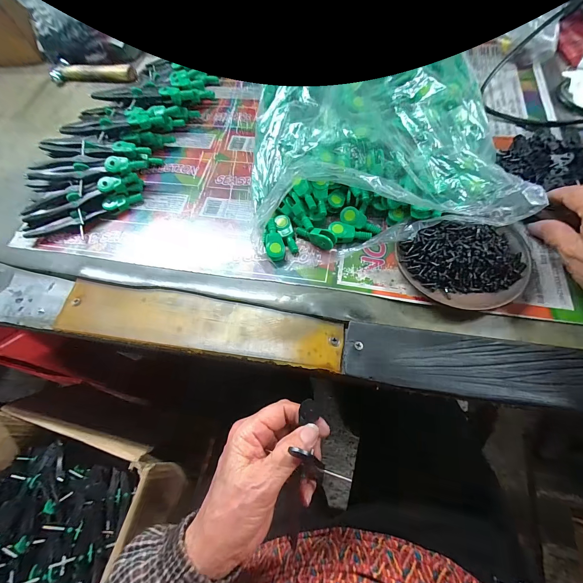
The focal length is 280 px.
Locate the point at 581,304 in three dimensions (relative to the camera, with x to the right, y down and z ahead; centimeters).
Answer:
(25.5, 1.2, 24.7)

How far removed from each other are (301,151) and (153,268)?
0.193m

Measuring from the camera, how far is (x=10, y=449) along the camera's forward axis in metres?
0.448

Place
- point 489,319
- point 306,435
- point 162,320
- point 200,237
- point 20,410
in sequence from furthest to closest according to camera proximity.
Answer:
point 20,410, point 200,237, point 162,320, point 489,319, point 306,435

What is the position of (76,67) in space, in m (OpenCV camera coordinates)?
(-0.381, -0.396, 0.495)

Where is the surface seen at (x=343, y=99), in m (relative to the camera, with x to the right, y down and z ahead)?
(0.056, -0.209, 0.304)

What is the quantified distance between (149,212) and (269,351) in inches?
9.15

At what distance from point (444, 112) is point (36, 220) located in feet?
1.529

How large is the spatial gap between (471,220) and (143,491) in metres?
0.476

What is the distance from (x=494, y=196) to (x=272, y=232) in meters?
0.194

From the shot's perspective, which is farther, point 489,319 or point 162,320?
point 162,320

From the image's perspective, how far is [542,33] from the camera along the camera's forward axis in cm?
38.4

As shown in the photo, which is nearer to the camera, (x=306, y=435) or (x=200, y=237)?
(x=306, y=435)

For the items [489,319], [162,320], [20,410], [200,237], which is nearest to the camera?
[489,319]

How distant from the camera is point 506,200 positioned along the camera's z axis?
220 mm

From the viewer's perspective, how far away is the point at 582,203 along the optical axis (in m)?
0.229

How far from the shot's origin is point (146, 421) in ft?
1.777

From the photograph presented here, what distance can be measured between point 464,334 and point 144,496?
409 mm

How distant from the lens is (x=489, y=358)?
0.228m

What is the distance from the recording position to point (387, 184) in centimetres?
26.7

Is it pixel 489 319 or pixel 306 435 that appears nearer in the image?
pixel 306 435

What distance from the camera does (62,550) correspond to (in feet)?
1.095

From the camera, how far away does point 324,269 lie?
0.284 m
